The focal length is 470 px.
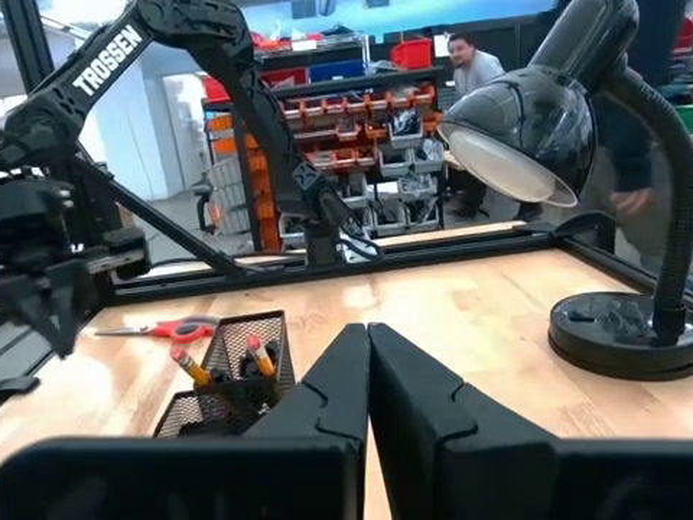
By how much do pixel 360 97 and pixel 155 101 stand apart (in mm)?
2963

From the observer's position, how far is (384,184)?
223.0 centimetres

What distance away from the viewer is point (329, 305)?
625 millimetres

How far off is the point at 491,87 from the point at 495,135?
0.04 m

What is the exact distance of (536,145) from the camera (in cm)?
34.6

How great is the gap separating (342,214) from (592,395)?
1.386 feet

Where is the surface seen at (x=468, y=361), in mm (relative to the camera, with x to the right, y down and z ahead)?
(118, 99, 461)

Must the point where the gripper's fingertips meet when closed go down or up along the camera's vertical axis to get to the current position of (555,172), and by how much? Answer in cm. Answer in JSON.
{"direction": "up", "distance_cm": 8.2}

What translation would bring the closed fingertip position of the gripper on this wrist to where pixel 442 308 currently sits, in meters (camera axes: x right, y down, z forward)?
(0.112, 0.040, 0.470)

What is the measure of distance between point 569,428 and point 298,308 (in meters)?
0.36

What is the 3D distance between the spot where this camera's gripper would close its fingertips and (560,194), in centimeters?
30.9

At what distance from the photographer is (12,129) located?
0.40 metres

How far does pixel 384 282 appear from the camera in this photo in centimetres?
68.3

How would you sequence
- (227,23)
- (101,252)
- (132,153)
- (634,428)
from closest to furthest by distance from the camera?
(634,428)
(101,252)
(227,23)
(132,153)

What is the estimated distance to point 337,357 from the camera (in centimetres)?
8.4

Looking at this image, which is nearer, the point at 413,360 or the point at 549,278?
the point at 413,360

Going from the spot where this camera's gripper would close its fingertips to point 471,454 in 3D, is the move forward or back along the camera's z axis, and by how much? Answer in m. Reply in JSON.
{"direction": "back", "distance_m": 0.060}

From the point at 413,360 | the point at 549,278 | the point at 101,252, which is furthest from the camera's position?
the point at 549,278

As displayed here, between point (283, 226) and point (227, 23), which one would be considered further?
point (283, 226)

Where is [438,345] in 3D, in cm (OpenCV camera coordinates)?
(9.5, 8.9, 49.4)

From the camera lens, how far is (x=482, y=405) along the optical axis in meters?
0.07

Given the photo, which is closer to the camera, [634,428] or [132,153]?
[634,428]

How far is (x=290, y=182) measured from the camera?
669mm

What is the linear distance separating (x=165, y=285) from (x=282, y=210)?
225mm

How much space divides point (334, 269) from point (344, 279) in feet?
0.08

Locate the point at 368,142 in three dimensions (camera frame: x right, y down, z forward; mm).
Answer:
(102, -552, 2205)

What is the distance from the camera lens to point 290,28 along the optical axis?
3978 mm
